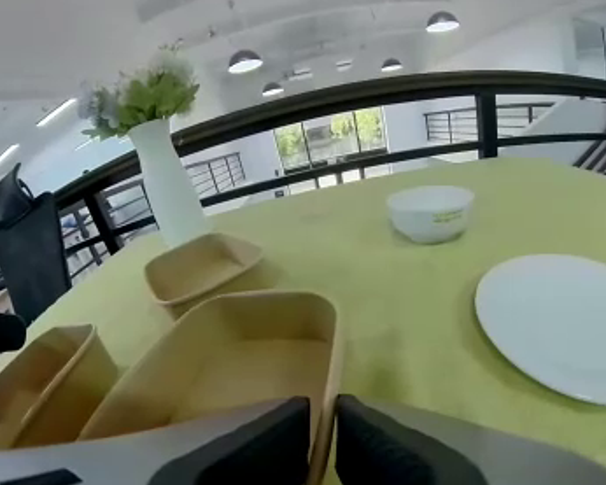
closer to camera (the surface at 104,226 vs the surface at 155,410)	The surface at 155,410
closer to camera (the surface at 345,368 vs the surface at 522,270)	The surface at 345,368
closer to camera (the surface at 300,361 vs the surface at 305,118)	The surface at 300,361
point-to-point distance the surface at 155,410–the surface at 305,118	77.3 centimetres
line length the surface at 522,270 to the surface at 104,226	120.1 centimetres
